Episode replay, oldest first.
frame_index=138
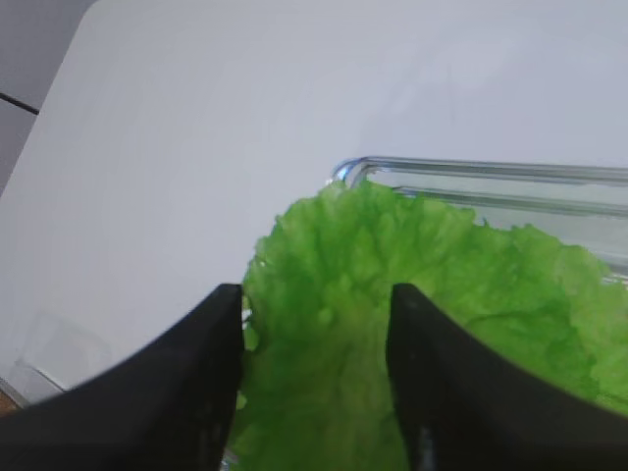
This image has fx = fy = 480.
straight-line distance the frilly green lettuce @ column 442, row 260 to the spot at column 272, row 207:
0.148 meters
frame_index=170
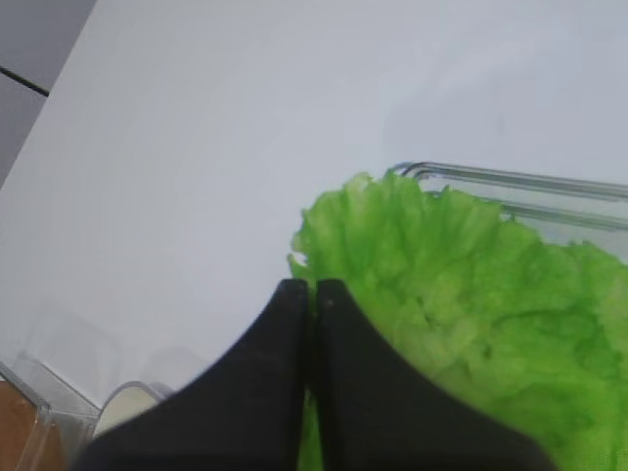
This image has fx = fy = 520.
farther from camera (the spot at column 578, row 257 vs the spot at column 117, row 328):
The spot at column 117, row 328
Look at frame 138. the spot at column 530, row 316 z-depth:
0.147 meters
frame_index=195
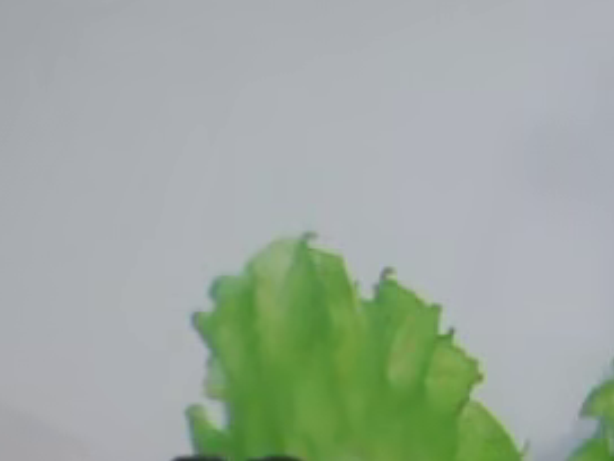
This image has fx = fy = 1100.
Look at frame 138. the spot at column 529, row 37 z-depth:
0.218 meters
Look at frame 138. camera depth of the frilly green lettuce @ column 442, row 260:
0.158 meters
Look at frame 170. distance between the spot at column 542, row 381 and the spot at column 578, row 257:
0.042 meters
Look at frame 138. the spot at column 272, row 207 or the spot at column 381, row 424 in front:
The spot at column 381, row 424
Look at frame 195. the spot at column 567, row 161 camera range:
0.464 meters
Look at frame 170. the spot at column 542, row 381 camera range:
0.152 meters
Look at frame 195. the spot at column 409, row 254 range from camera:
0.473 meters
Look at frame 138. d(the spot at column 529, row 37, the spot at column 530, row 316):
0.136 meters
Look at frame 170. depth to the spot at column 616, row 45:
0.215 meters
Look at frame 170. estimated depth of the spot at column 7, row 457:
0.313 meters
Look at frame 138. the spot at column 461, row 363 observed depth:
0.079 meters
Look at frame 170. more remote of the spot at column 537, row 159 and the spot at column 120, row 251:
The spot at column 120, row 251
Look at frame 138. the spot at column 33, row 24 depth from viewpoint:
0.859 meters
